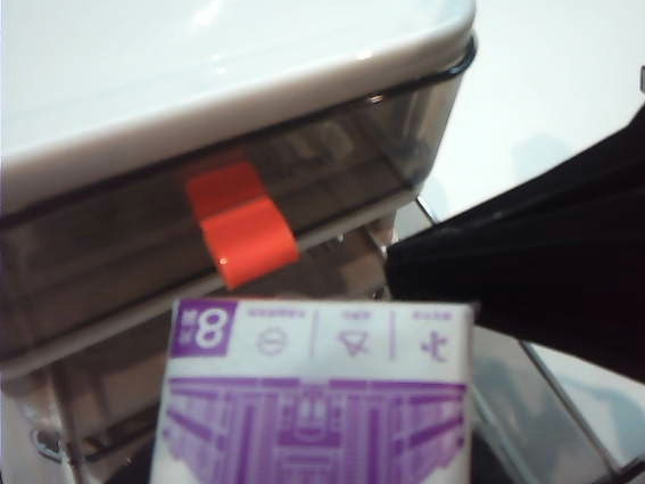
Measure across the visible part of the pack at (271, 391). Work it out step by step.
Real span ~ 4.5 cm
Endpoints: (163, 390), (470, 394)
Apparent span = sqrt((470 - 163)**2 + (394 - 390)**2) = 307 px
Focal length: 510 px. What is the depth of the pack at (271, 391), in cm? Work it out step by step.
Depth = focal length * real span / apparent span = 510 * 4.5 / 307 = 7.5 cm
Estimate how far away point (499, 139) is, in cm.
31.8
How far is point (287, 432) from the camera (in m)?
0.073
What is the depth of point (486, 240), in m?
0.107
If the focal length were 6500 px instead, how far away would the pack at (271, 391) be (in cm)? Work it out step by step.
Depth = focal length * real span / apparent span = 6500 * 4.5 / 307 = 95.3 cm
